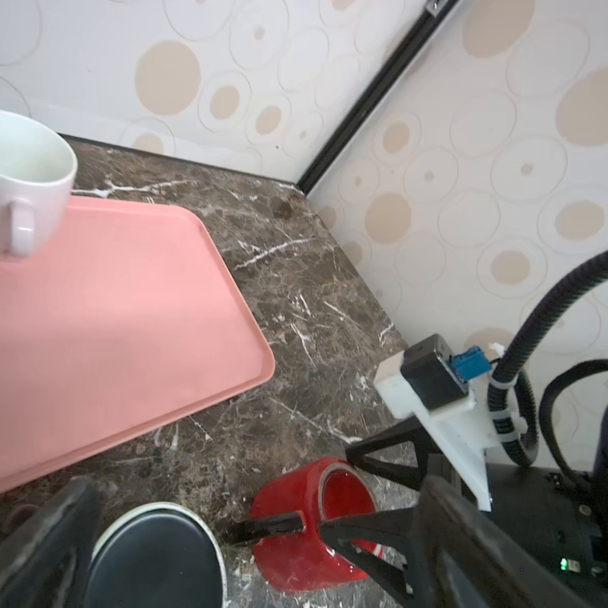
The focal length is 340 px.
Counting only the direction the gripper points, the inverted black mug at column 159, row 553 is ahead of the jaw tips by 4.3 centimeters.
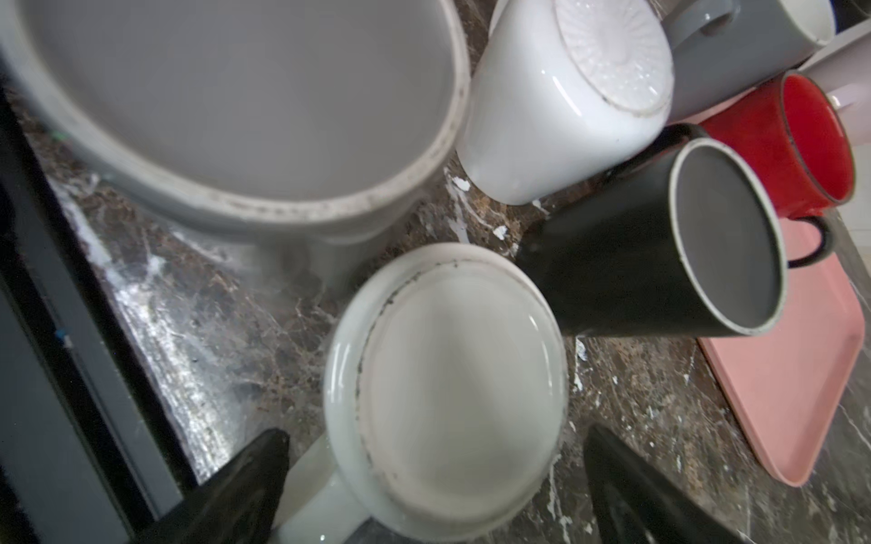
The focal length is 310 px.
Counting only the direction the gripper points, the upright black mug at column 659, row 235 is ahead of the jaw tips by 4.7 centimeters.
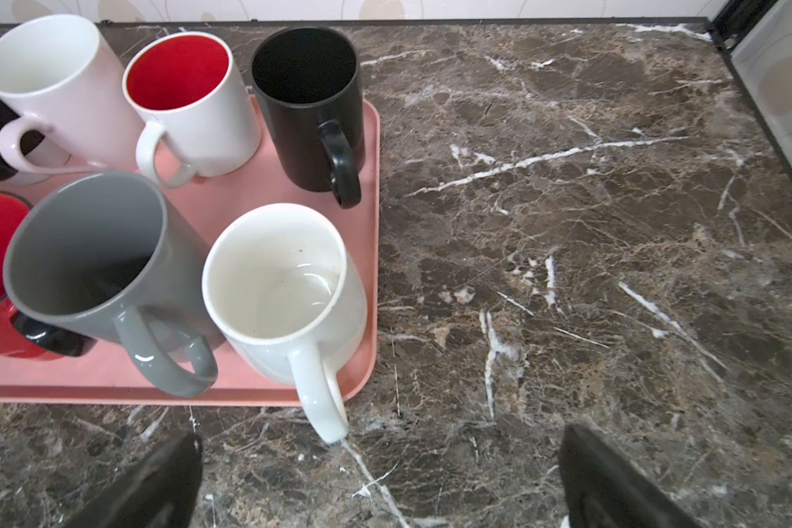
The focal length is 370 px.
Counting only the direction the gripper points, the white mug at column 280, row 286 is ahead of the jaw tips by 18.2 centimeters.
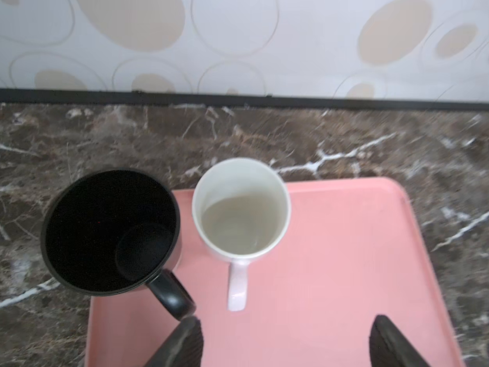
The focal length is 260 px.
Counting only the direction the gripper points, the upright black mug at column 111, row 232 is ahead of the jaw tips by 14.3 centimeters.
